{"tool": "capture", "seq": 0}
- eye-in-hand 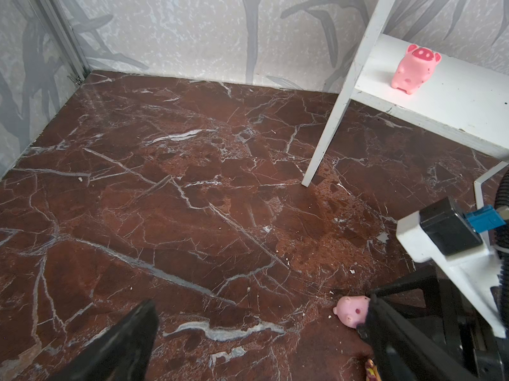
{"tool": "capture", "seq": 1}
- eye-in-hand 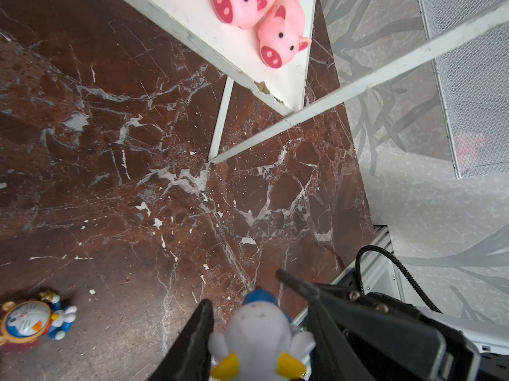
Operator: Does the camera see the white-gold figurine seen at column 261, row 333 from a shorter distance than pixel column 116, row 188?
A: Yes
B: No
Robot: A: Yes
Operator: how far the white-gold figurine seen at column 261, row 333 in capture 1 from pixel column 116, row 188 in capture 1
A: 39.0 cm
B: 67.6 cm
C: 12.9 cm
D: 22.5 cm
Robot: D: 22.5 cm
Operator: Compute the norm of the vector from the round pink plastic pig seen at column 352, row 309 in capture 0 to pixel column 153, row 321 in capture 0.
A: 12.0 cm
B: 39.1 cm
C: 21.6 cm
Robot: C: 21.6 cm
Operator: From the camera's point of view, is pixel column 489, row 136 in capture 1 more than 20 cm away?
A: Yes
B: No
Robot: A: Yes
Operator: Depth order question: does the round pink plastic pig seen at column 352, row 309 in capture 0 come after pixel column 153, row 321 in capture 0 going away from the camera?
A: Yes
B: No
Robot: A: Yes
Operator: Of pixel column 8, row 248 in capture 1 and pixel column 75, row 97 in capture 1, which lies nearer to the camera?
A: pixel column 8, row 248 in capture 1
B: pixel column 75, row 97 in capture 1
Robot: A: pixel column 8, row 248 in capture 1
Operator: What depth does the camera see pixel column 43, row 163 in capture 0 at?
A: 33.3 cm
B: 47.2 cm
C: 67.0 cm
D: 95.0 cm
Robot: A: 33.3 cm
